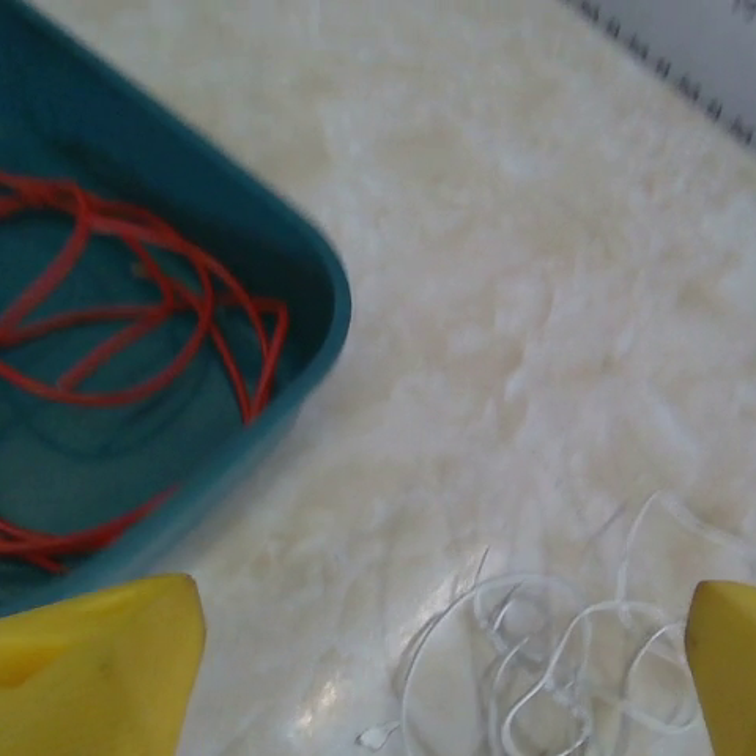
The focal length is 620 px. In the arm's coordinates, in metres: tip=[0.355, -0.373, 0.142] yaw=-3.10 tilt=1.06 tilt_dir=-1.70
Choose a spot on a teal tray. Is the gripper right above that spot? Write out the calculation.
Teal tray: at (35, 106)
Where the gripper would land: (324, 700)
Offset right in the image ≈ -0.148 m
Offset up in the image ≈ 0.212 m
Image right, in the arm's axes = (cos(yaw), sin(yaw)) = (cos(-3.10), sin(-3.10)) = (-0.999, -0.042)
Image up, in the arm's axes = (-sin(yaw), cos(yaw)) = (0.042, -0.999)
Move = offset right * image right + offset up * image up = -0.148 * (-0.999, -0.042) + 0.212 * (0.042, -0.999) = (0.157, -0.206) m
Goal = tip + move = (0.355, -0.373) + (0.157, -0.206) = (0.512, -0.579) m
Length of the move = sqrt(0.157^2 + (-0.206)^2) = 0.259 m
Lined up (within 0.02 m)? 0.259 >= 0.02, so no
